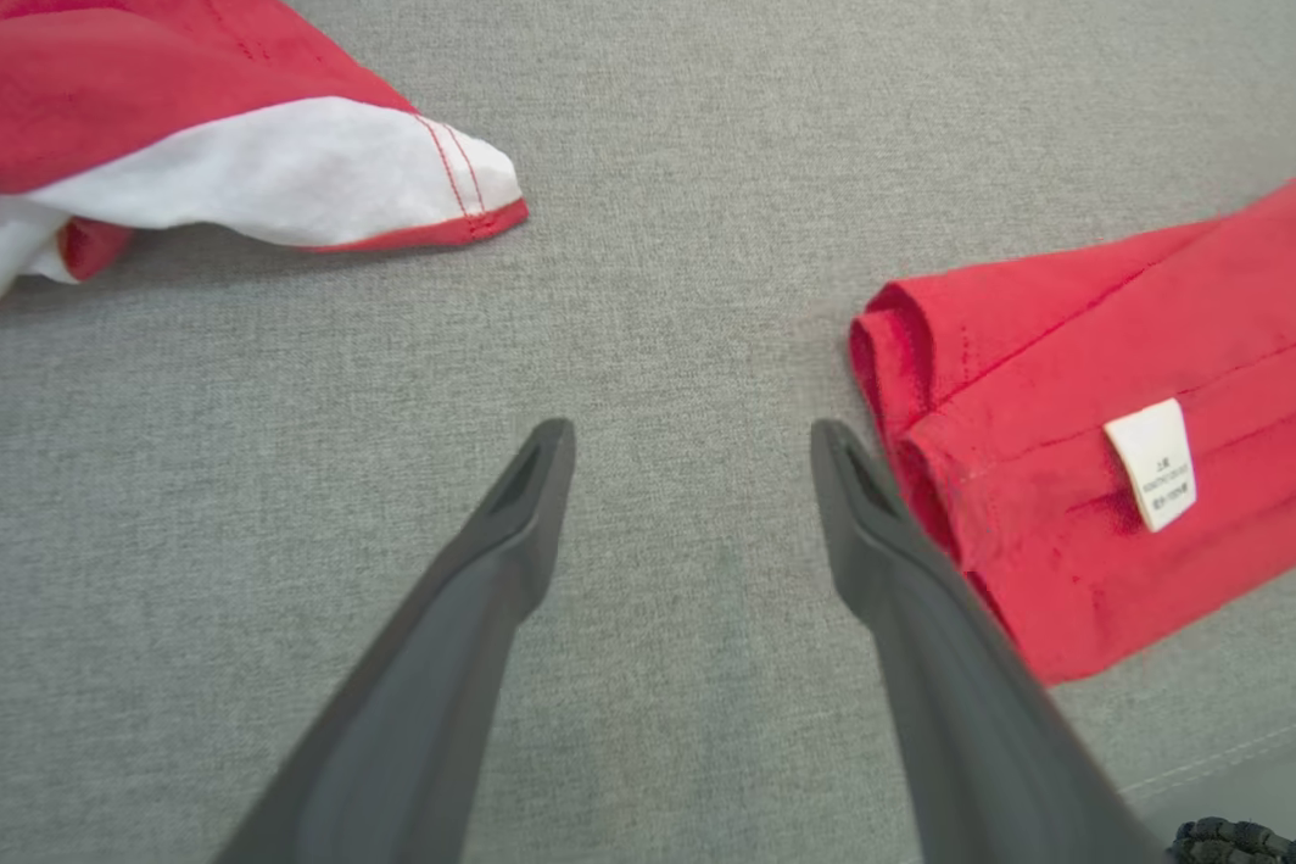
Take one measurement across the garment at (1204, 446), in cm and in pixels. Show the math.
Real size ≈ 12.0 cm
Edge pixels: (1147, 233), (1243, 592)
Size in the image = √((1243 − 1147)² + (592 − 233)²) = 372 px
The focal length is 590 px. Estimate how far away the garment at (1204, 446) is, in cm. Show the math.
Distance from the camera = focal length × real size ÷ size in the image = 590 × 12.0 ÷ 372 = 19.0 cm
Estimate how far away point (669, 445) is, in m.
0.17
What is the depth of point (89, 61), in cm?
12.1
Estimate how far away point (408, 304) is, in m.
0.17
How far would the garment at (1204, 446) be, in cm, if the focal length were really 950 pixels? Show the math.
Distance from the camera = focal length × real size ÷ size in the image = 950 × 12.0 ÷ 372 = 30.6 cm
